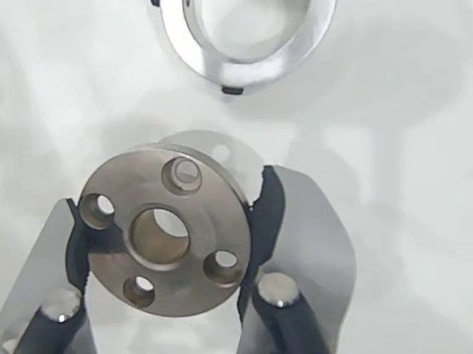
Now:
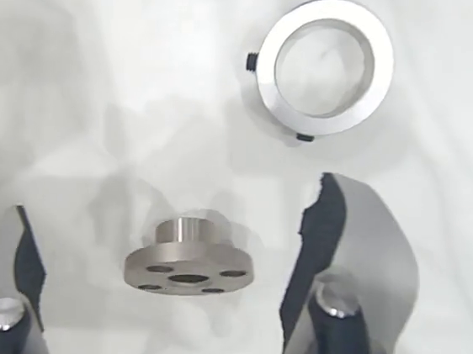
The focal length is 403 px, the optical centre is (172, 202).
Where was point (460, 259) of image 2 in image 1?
[454, 221]
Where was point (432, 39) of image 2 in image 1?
out of view
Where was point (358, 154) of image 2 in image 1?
[310, 101]
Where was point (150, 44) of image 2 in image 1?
out of view
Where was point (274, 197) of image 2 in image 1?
hidden
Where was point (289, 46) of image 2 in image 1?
out of view
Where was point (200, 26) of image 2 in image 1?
out of view
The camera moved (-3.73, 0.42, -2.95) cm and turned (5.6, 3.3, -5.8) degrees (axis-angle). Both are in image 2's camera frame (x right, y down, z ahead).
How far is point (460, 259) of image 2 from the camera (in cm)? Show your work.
Match in image 1: (454, 221)
Lens distortion: too large to triangulate
Estimated depth ≈ 16.3 cm
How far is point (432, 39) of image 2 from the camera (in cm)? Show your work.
Match in image 1: out of view, so can't triangulate
Estimated depth ≈ 14.5 cm
